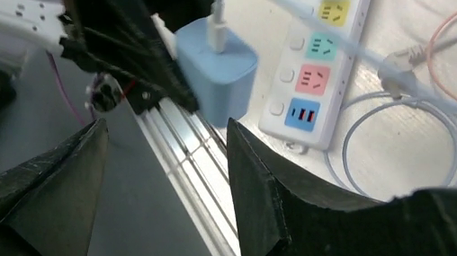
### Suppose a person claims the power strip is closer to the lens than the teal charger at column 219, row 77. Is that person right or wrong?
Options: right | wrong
wrong

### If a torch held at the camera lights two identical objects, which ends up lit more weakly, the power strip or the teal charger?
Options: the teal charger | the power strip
the power strip

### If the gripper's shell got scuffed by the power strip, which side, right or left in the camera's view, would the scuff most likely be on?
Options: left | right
right

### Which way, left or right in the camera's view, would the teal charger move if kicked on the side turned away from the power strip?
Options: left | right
right

